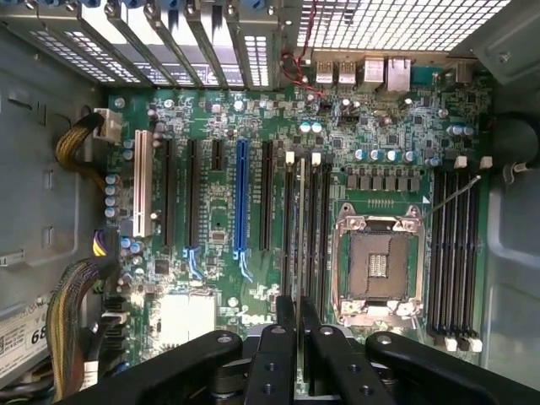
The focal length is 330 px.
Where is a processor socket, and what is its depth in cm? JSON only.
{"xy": [377, 262], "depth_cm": 27.8}
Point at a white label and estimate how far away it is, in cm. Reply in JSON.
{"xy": [24, 337], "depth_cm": 20.5}
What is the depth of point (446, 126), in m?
0.28
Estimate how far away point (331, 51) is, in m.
0.24
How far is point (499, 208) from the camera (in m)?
0.27
